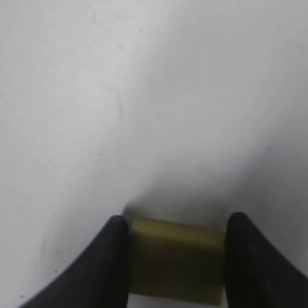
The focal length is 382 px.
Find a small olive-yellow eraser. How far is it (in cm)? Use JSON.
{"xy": [177, 262], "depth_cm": 10.6}
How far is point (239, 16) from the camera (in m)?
0.094
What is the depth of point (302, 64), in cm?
9.8
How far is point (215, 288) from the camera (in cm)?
10.8
